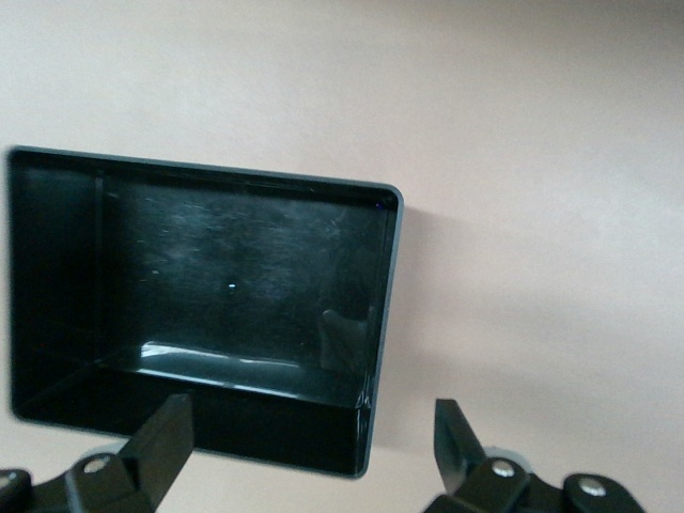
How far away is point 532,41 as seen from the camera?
14.52 inches

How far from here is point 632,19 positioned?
359mm

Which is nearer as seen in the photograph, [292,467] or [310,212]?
[292,467]

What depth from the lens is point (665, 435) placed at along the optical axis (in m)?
0.407

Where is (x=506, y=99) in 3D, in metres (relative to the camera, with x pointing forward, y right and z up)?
(0.378, 0.148, 0.146)

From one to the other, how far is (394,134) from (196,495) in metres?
0.453

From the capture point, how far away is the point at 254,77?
0.398m

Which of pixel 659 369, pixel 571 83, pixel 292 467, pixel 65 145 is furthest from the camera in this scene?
pixel 65 145

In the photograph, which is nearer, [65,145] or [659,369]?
[659,369]

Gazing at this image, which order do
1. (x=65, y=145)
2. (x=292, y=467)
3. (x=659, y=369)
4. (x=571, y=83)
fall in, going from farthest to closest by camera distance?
(x=65, y=145)
(x=659, y=369)
(x=571, y=83)
(x=292, y=467)

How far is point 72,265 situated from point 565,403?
510mm

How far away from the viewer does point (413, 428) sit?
0.432m

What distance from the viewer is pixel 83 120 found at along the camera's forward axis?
1.381 feet

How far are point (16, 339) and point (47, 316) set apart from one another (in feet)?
0.108

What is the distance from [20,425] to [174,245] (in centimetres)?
29.6

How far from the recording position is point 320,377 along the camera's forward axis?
0.431 metres

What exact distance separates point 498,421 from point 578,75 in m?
0.341

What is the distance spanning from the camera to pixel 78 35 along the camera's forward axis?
409mm

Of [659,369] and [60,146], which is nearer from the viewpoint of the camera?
[659,369]

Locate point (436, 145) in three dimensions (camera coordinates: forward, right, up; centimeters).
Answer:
(39.0, 8.7, 10.6)

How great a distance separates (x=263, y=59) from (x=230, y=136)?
0.261ft

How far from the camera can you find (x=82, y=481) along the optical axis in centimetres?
10.0

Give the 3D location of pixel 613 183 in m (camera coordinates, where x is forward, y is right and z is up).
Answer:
(0.379, 0.249, 0.069)
